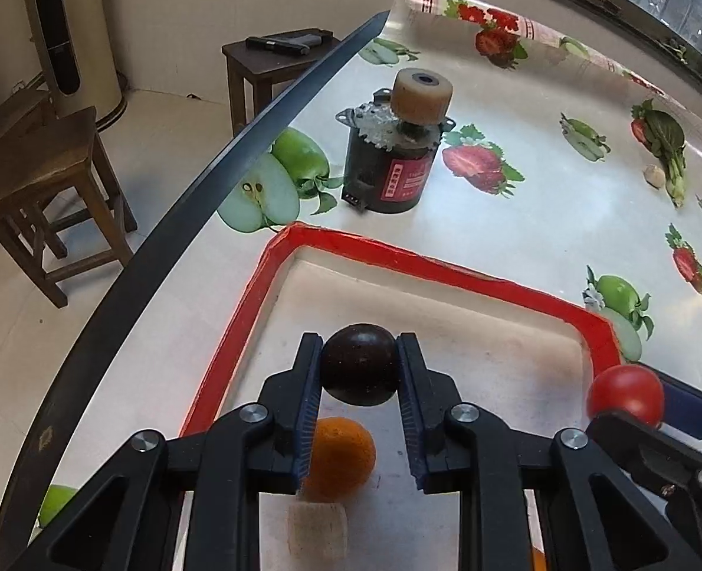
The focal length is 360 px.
> Compare the spot at pixel (222,405) with the spot at pixel (335,312): which one is closer to the camera?
spot at pixel (222,405)
> What distance separates the spot at pixel (335,312) from the spot at pixel (441,205)? Give it in centimetres. Round it. Just the number.
12
> The spot at pixel (275,119) is how far from the camera? Give it in centimetres. Round it. Just the number.
25
